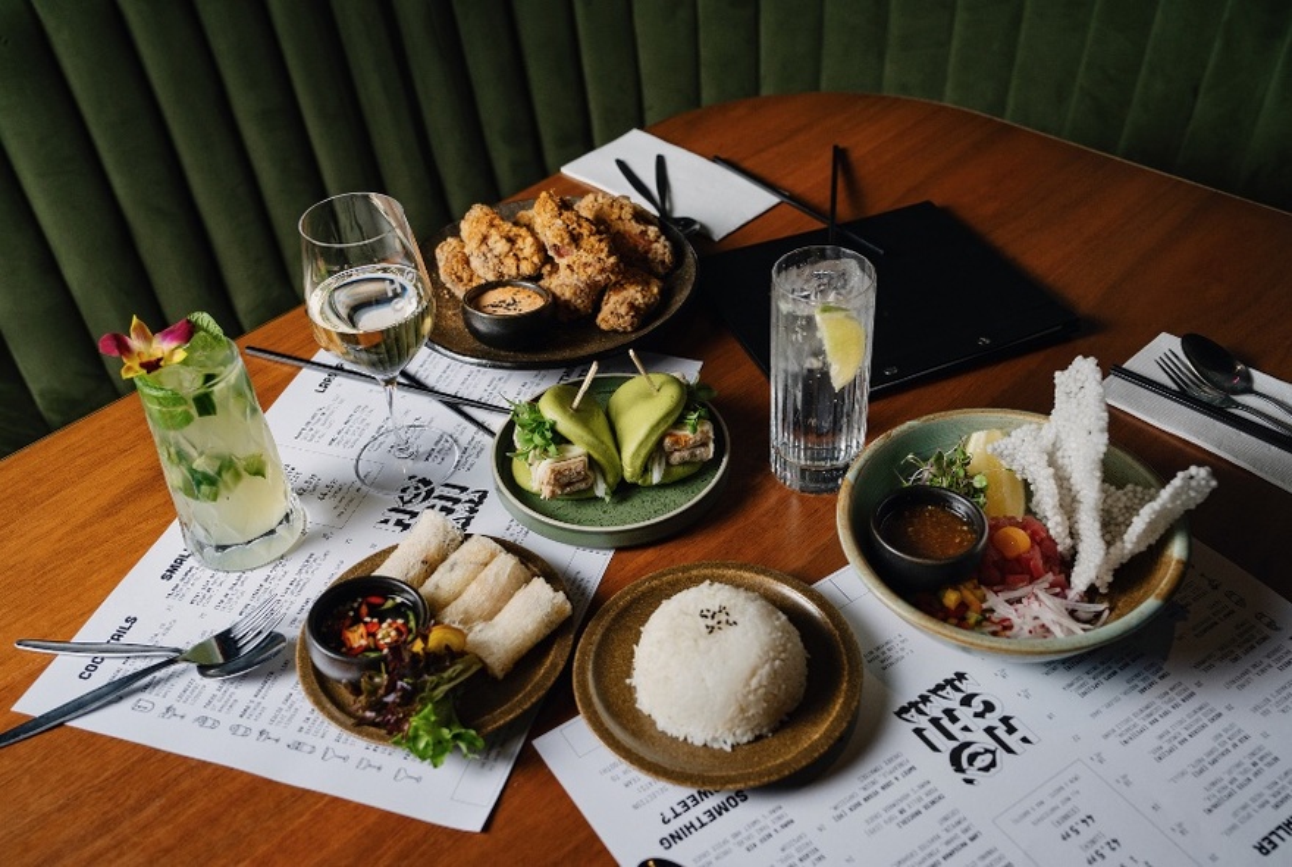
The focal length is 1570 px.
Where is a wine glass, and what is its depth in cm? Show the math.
Position in the image: (373, 322)
Edge pixels: (347, 193), (411, 481)
Span in the image = sqrt((411 - 347)**2 + (481 - 193)**2) = 295 px
Actual span ~ 19.1 cm
Distance = focal length * actual span / span in the image = 1570 * 19.1 / 295 = 101.7 cm
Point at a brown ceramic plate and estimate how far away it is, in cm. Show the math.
Position in the image: (712, 763)
Edge pixels: (574, 678), (859, 686)
Span in the image = sqrt((859 - 574)**2 + (686 - 678)**2) = 285 px
Actual span ~ 15.9 cm
Distance = focal length * actual span / span in the image = 1570 * 15.9 / 285 = 87.6 cm
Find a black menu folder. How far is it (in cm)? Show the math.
Position in the image: (912, 296)
Edge pixels: (698, 284), (1076, 316)
Span in the image = sqrt((1076 - 698)**2 + (316 - 284)**2) = 379 px
Actual span ~ 28.0 cm
Distance = focal length * actual span / span in the image = 1570 * 28.0 / 379 = 116.0 cm
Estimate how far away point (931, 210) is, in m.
1.259
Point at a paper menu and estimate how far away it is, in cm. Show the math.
Position in the image: (332, 545)
Edge pixels: (150, 745), (667, 357)
Span in the image = sqrt((667 - 150)**2 + (745 - 357)**2) = 646 px
Actual span ~ 39.8 cm
Distance = focal length * actual span / span in the image = 1570 * 39.8 / 646 = 96.7 cm
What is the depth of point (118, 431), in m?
1.111
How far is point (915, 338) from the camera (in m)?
1.118
